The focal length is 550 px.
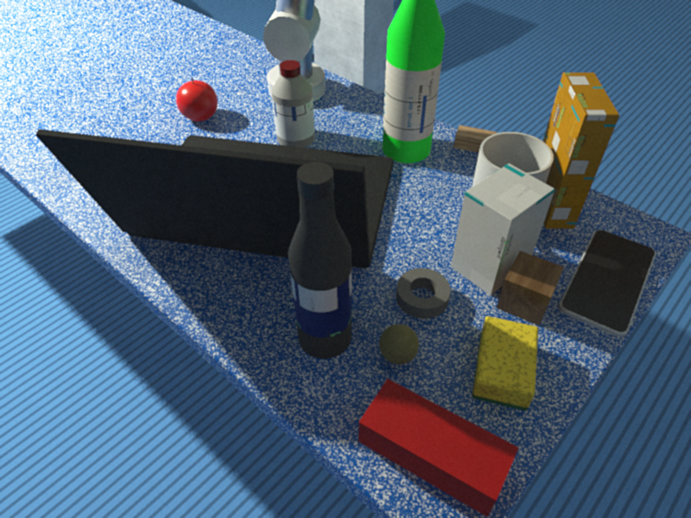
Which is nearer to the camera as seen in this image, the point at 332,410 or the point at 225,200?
the point at 332,410

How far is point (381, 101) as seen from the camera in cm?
96.8

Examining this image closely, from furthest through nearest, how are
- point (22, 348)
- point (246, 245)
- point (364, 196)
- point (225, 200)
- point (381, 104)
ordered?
point (22, 348)
point (381, 104)
point (246, 245)
point (225, 200)
point (364, 196)

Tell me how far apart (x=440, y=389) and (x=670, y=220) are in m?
1.45

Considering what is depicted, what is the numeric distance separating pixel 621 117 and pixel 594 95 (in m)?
1.65

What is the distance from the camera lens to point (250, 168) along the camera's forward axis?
534 millimetres

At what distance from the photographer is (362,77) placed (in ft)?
6.78

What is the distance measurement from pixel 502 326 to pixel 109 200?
47.3cm

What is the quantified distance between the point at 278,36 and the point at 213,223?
0.39 m

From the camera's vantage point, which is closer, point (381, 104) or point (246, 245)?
point (246, 245)

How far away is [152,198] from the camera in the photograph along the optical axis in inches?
24.81

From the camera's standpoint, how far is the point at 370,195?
30.52 inches

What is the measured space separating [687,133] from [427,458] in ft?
6.62

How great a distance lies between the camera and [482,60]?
239.8 centimetres

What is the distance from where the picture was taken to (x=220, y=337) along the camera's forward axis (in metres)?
0.62

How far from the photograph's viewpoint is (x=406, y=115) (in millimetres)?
786

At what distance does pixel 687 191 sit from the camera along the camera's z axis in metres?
1.78

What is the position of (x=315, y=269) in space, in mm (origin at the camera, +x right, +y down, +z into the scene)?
(-27, 10, 502)

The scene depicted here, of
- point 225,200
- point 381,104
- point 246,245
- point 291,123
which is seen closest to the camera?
point 225,200

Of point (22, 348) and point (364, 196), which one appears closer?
point (364, 196)

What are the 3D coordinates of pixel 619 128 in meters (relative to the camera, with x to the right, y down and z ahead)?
(1.006, -0.480, 2.032)

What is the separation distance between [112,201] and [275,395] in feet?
0.99

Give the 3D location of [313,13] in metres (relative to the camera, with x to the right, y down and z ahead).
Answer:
(-0.052, -0.394, 0.890)
